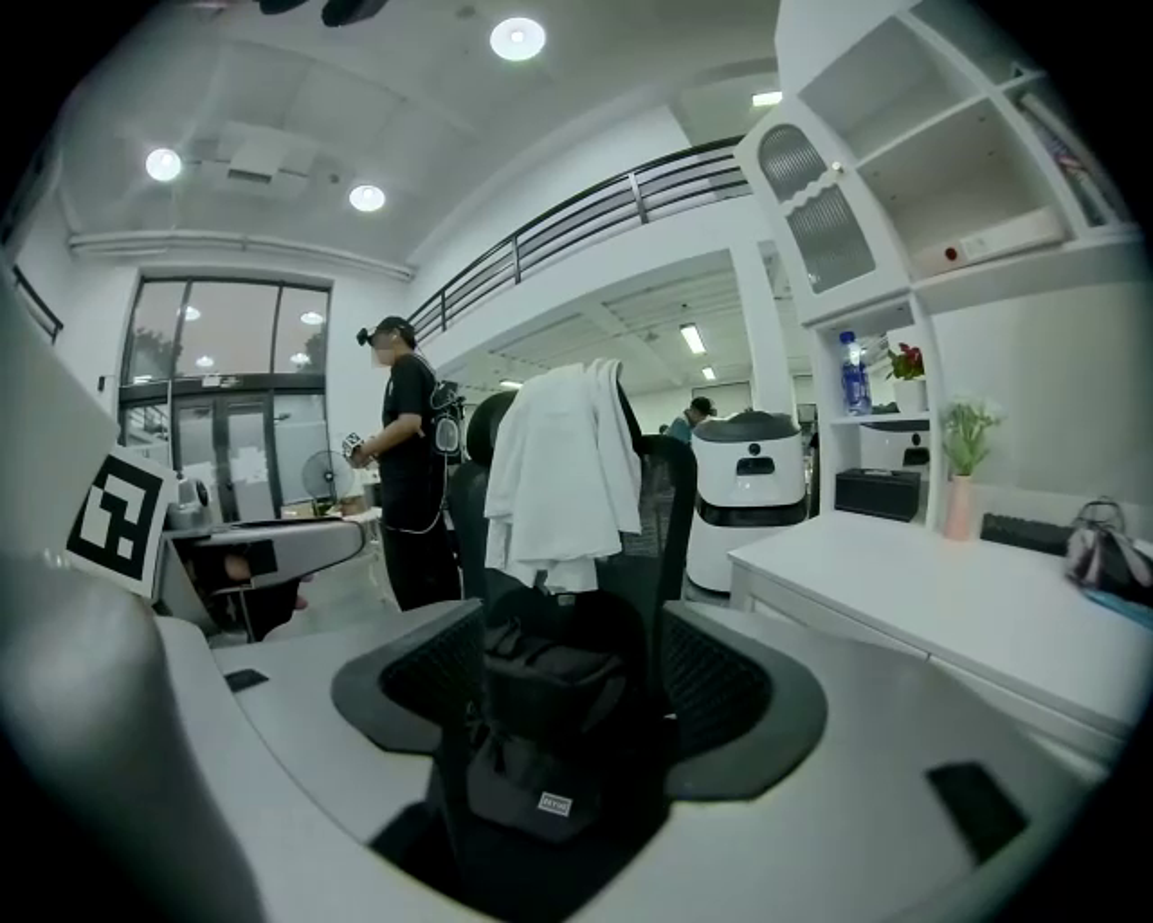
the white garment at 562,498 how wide ~10.5 inches
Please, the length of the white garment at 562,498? ~15.4 inches
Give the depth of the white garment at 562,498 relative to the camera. ~16.4 inches
